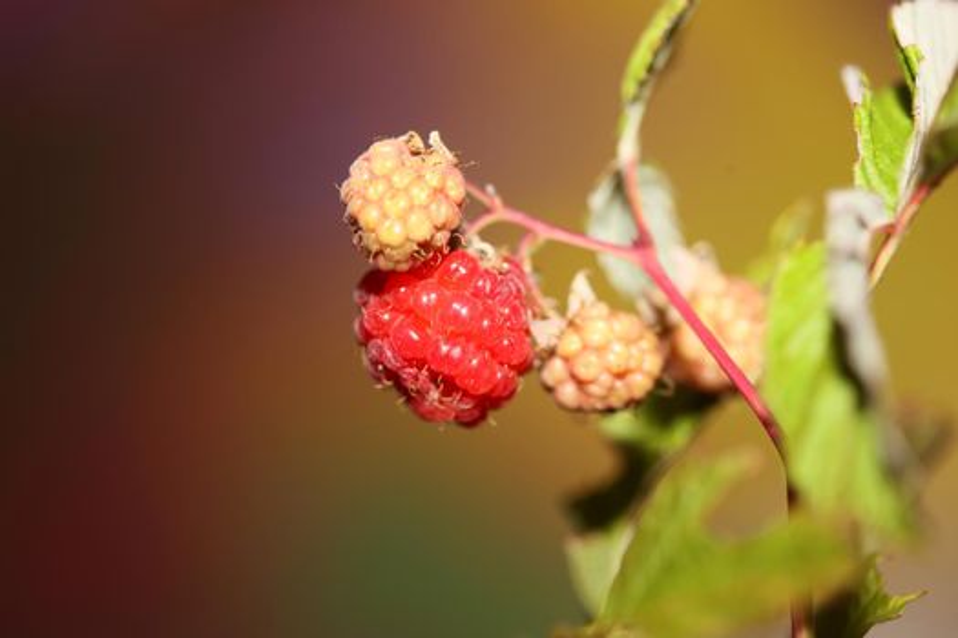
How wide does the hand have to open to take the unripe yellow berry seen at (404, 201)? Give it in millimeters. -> 11
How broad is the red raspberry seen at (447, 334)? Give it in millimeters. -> 15
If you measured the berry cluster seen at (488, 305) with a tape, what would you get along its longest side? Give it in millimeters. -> 39
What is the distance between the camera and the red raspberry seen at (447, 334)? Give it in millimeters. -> 149
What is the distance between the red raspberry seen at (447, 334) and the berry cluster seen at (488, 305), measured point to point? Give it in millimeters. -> 5
